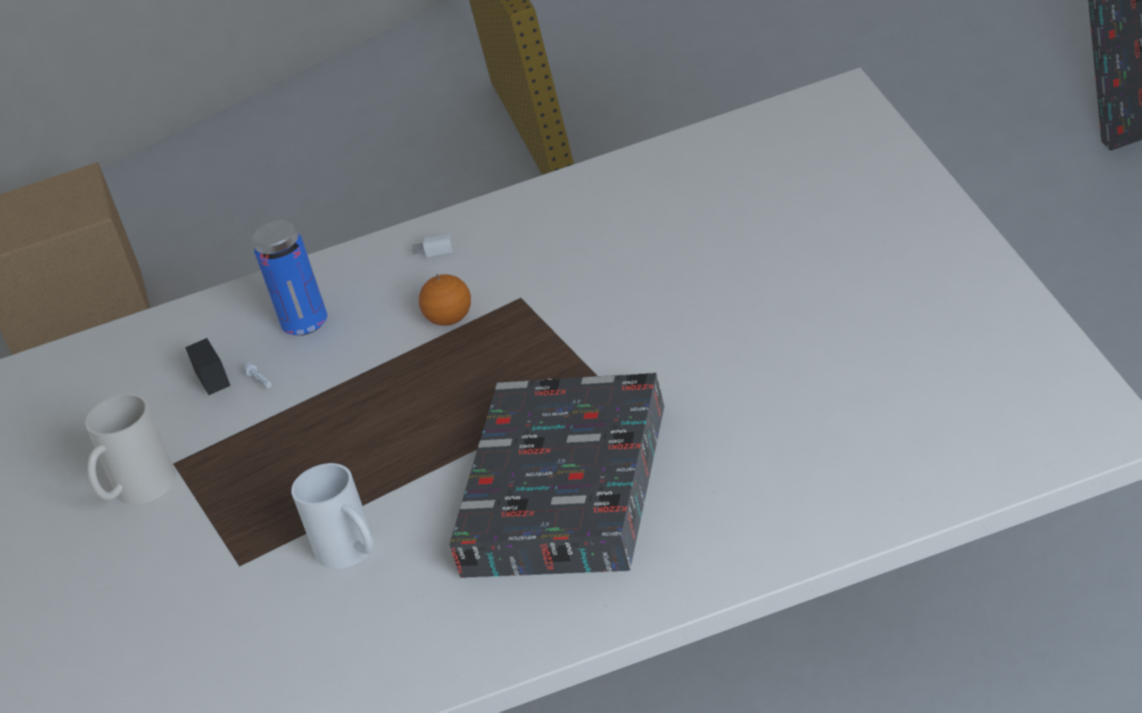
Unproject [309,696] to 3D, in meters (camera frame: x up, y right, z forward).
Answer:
(-0.365, -0.281, 2.552)

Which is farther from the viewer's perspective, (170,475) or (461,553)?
(170,475)

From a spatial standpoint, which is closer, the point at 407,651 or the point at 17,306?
the point at 407,651

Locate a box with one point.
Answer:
(208, 366)

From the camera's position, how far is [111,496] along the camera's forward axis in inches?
112.49

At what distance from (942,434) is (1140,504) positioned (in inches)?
47.72

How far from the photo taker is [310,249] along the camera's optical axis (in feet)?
16.012

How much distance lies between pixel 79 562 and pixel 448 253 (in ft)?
2.185

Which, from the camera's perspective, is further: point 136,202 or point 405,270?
point 136,202

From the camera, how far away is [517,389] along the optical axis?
281.5 centimetres

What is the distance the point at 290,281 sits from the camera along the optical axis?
3.037 m

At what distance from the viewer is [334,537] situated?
2680 millimetres

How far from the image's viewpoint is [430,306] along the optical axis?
3007mm

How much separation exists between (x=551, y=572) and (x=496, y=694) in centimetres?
18.0

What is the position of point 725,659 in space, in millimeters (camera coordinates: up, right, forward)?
(-471, 240, 3694)

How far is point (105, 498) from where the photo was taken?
2850 millimetres

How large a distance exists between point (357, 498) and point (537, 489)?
0.206 m

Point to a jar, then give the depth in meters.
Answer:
(289, 277), 3.034 meters

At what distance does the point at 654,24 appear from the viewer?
5319mm
